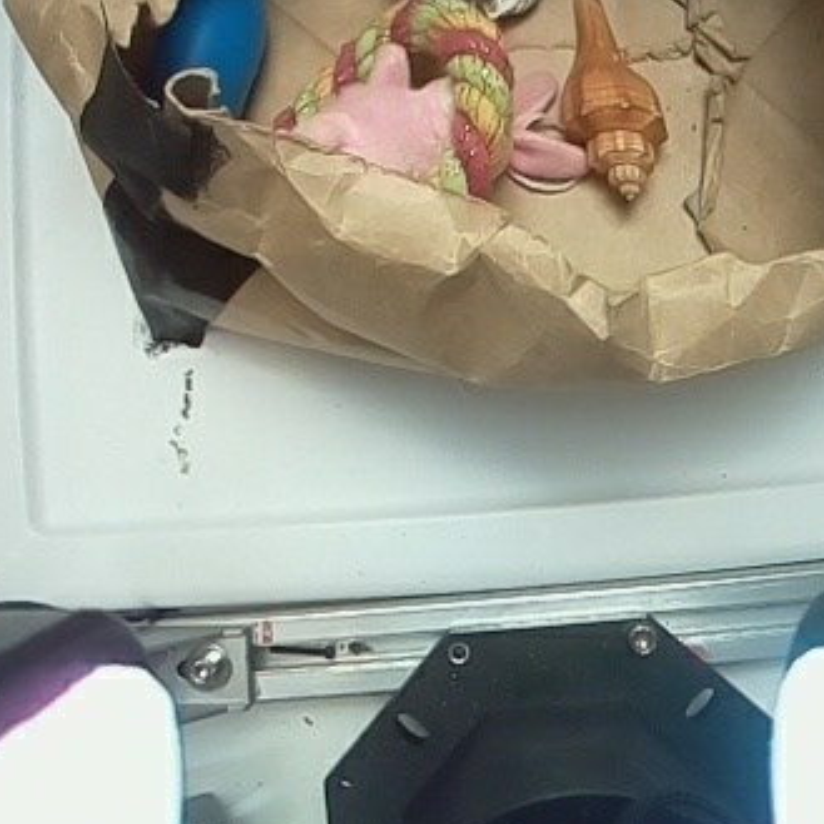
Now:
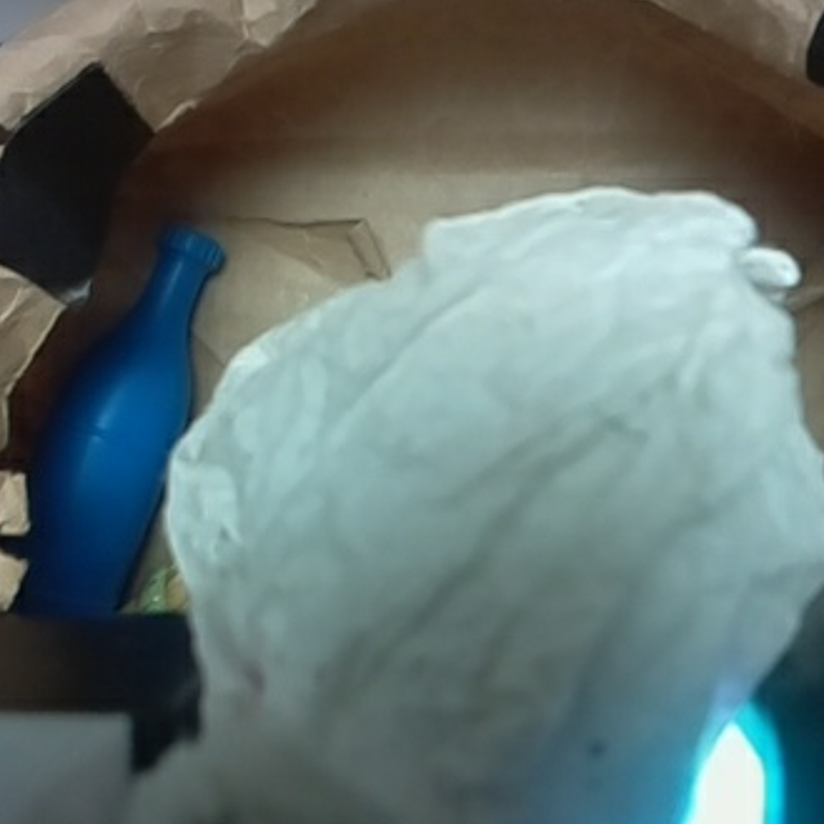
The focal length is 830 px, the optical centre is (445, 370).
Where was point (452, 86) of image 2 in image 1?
out of view
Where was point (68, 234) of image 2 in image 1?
out of view
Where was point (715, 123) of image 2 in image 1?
out of view
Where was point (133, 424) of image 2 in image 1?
[224, 33]
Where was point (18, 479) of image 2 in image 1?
out of view
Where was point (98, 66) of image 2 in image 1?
out of view
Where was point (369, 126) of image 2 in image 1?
out of view
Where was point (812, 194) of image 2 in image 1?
out of view
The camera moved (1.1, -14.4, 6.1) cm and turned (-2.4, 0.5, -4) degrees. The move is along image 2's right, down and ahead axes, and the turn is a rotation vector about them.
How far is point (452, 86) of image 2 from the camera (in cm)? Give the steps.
In image 1: out of view, so can't triangulate
Estimated depth ≈ 22.1 cm
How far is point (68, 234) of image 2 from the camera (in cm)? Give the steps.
In image 1: out of view, so can't triangulate
Estimated depth ≈ 14.5 cm
